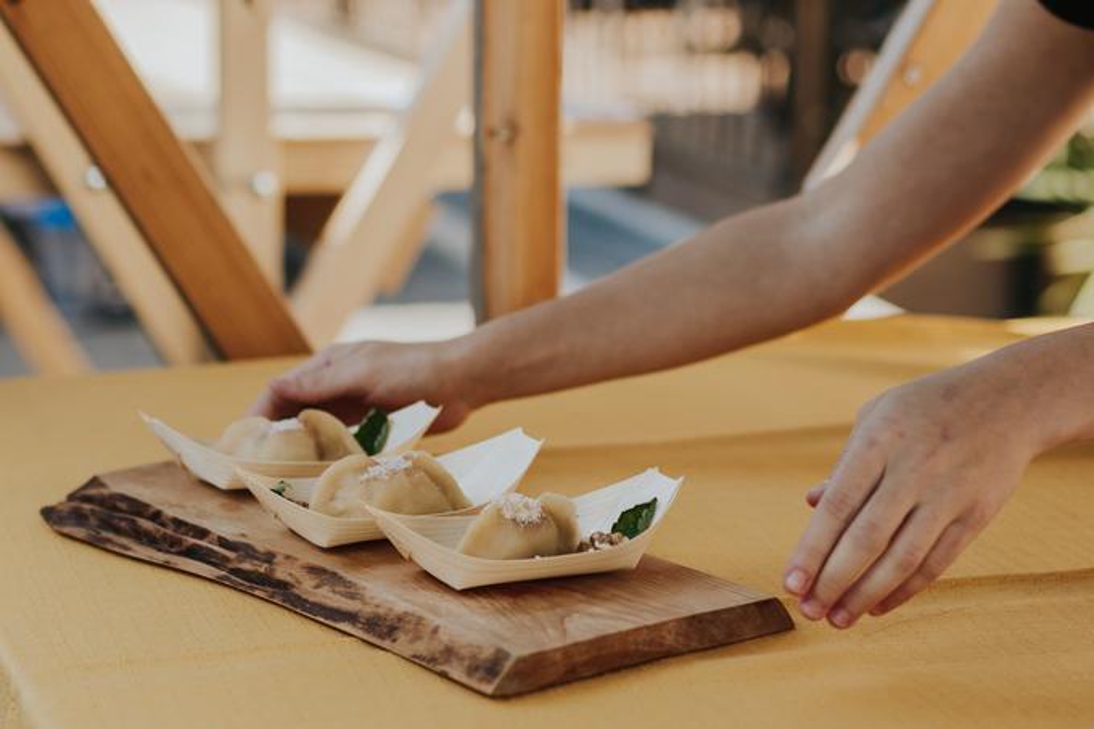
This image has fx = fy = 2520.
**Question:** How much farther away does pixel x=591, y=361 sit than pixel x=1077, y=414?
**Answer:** About 0.42 m

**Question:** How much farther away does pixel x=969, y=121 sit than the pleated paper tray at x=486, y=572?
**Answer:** About 0.37 m

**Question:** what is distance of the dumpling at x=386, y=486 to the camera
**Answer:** About 1.35 m

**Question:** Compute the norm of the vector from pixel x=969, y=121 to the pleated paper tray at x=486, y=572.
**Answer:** About 0.55 m

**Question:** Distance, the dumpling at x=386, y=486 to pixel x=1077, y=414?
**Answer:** About 0.37 m

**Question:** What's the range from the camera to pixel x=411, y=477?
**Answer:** About 1.36 m

